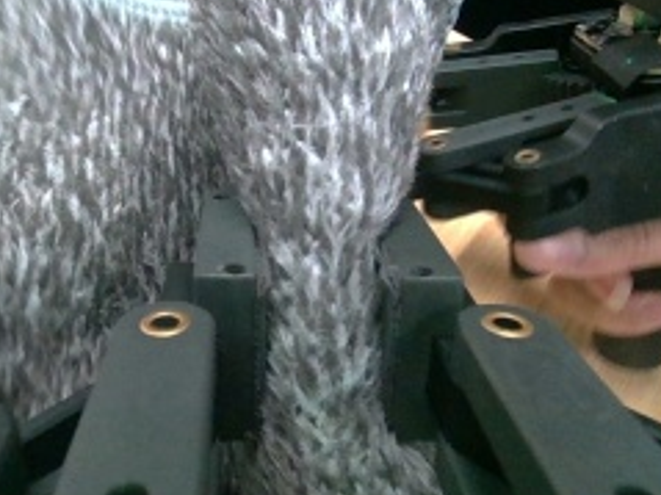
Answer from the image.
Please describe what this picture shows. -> A black gripper is pinching a piece of fuzzy grey material, while a person's fingers and another black mechanical device are visible to the right above a wooden surface.
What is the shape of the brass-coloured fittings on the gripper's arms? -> Round, like rings
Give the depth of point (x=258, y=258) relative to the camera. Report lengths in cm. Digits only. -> 8.8
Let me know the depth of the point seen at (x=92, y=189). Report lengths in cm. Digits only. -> 11.5
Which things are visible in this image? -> Fuzzy fabric, black grippers, human fingers, wooden surface
